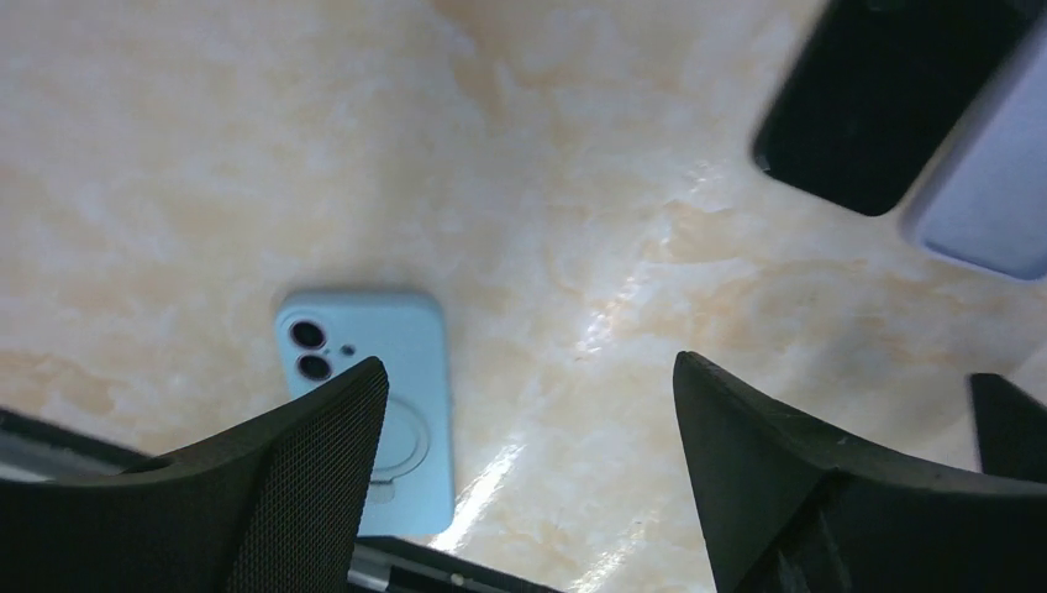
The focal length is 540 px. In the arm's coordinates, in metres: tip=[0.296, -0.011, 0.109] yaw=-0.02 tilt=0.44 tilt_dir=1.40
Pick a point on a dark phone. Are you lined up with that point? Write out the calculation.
Dark phone: at (899, 61)
Going straight down, the gripper lands at: (516, 249)
Gap right in the picture ≈ 0.144 m
Gap up in the picture ≈ 0.078 m
Picture right, in the arm's axes = (cos(yaw), sin(yaw)) = (cos(-0.02), sin(-0.02)) = (1.000, -0.020)
Picture up, in the arm's axes = (-sin(yaw), cos(yaw)) = (0.020, 1.000)
Move = gap right · picture right + gap up · picture up = 0.144 · (1.000, -0.020) + 0.078 · (0.020, 1.000) = (0.146, 0.075) m
New position = tip + move = (0.296, -0.011) + (0.146, 0.075) = (0.442, 0.064) m
Distance to move = √(0.146² + 0.075²) = 0.164 m
Lined up (within 0.02 m)? 0.164 ≥ 0.02, so no
